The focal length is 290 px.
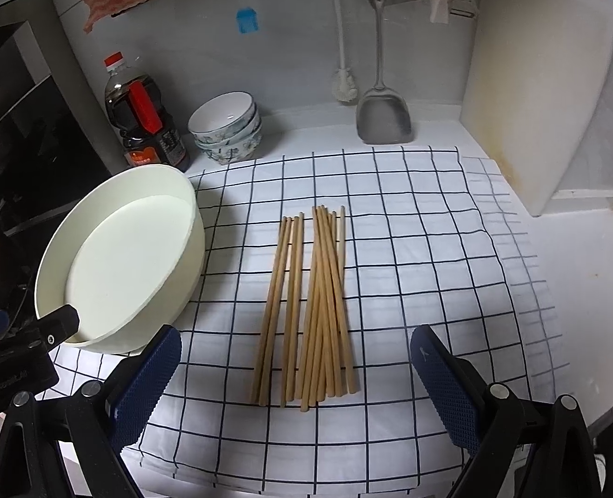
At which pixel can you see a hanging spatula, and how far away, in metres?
[383,110], 0.409 metres

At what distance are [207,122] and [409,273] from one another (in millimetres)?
386

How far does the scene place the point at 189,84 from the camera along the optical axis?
0.428 meters

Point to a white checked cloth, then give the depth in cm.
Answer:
[411,264], 32.6 cm

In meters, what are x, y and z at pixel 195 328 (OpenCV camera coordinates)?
(-0.128, 0.092, 0.305)

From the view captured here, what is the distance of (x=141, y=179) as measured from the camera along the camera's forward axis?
394 millimetres

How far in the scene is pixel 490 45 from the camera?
12.34 inches

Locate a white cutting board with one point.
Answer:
(541, 78)

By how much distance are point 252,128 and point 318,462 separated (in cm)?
45.3

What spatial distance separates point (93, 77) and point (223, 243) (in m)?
0.442

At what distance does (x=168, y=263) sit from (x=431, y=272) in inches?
12.82

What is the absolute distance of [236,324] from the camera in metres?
0.306

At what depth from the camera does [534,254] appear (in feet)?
1.007

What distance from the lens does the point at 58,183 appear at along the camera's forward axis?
449mm

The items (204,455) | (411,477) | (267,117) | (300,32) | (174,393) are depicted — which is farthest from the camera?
(267,117)

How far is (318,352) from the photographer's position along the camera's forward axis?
27.5 centimetres

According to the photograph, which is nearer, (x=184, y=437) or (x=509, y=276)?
(x=184, y=437)

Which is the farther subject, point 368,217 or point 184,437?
point 368,217

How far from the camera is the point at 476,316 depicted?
0.276 meters

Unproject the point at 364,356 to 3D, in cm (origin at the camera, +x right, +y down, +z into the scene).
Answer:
(5.9, 10.8, 27.1)
